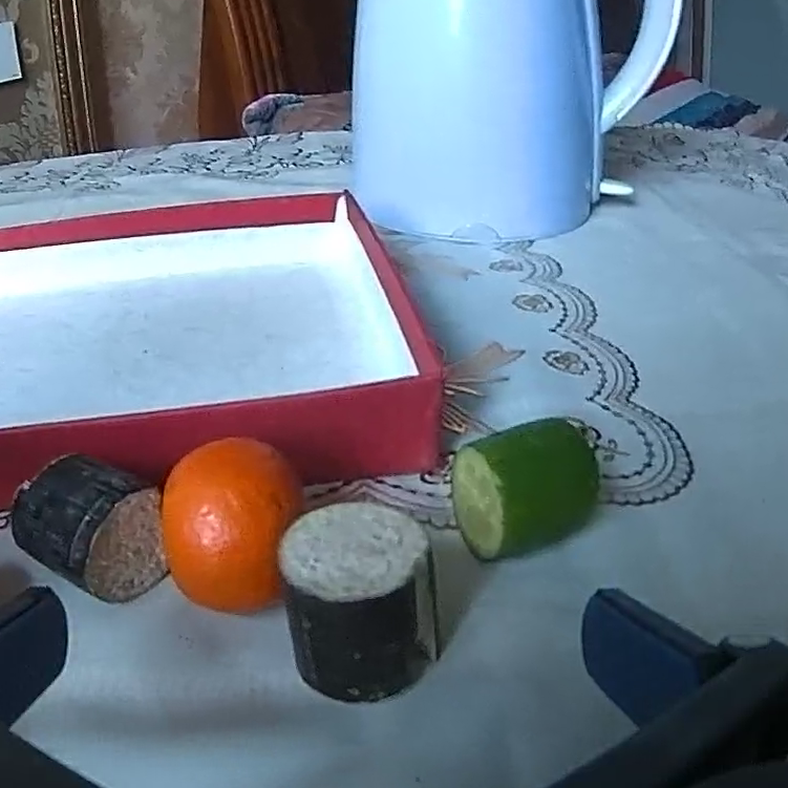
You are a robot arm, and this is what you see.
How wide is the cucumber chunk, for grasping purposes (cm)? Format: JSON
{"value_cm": 4.2}

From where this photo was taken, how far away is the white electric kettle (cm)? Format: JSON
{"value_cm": 39.1}

